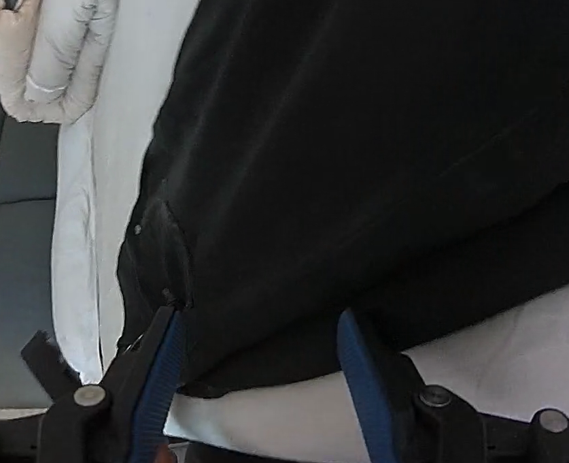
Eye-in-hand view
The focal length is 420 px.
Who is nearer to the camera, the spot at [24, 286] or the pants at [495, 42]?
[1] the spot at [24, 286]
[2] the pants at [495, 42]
2
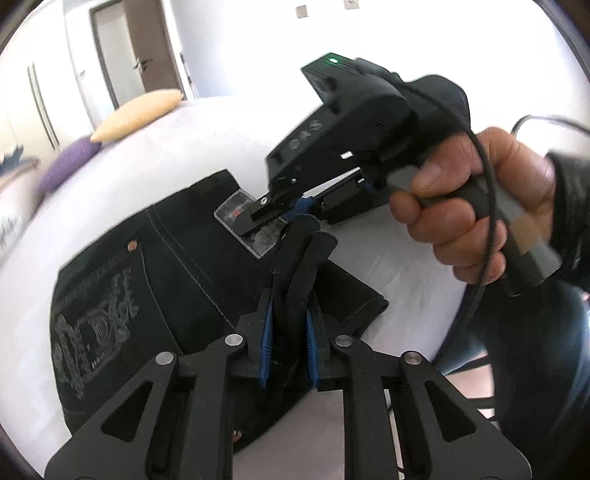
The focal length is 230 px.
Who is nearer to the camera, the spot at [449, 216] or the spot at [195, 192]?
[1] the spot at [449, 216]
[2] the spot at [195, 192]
1
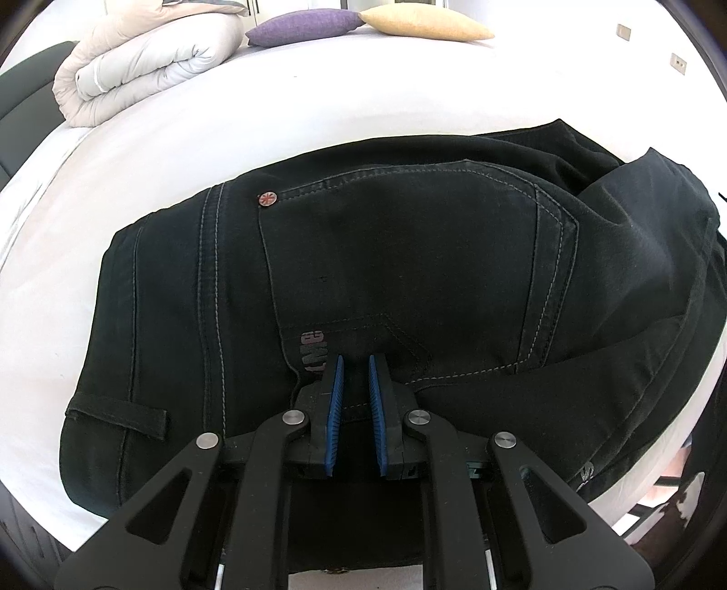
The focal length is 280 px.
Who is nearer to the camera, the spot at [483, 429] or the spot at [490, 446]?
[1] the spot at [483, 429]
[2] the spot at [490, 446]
2
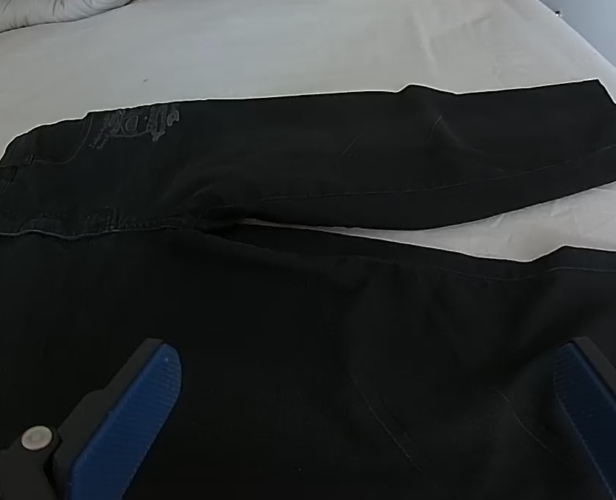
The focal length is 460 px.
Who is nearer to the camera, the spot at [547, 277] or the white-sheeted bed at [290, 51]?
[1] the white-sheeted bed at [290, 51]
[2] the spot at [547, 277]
2
